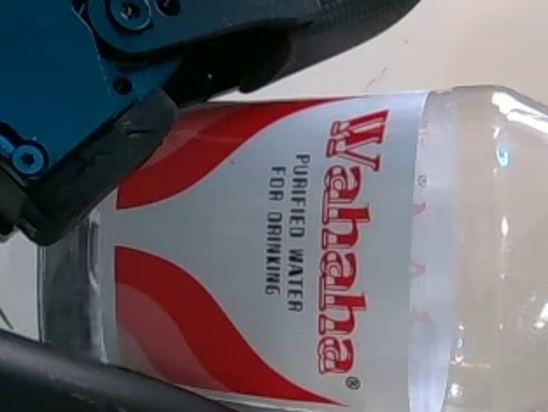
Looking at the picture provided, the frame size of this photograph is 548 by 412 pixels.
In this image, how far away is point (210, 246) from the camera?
8.9 centimetres

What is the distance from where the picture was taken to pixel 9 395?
5.8 centimetres

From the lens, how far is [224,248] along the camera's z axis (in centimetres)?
8.9

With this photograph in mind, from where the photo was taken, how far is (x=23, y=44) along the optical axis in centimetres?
7.7

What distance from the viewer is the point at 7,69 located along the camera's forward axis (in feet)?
0.248
